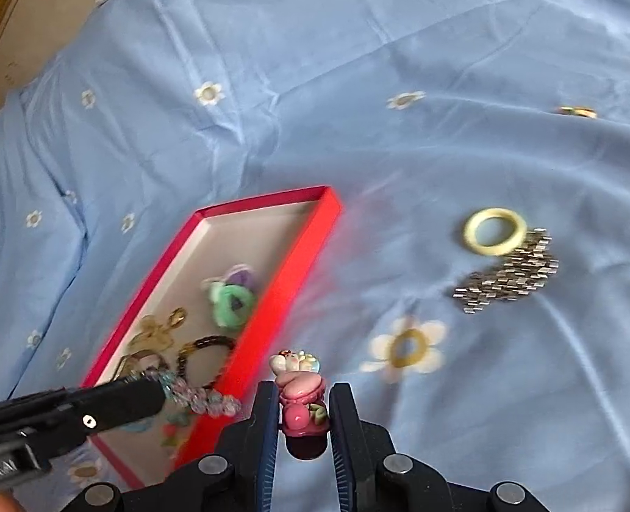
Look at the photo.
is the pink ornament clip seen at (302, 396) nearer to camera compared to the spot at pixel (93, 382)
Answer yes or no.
yes
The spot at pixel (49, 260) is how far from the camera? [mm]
About 754 millimeters from the camera.
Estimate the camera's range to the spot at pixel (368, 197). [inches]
12.7 inches from the camera.
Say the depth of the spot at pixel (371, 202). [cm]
Depth: 31.8 centimeters.
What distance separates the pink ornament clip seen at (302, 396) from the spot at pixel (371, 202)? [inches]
About 8.9 inches apart.
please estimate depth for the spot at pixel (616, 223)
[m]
0.166 meters from the camera.
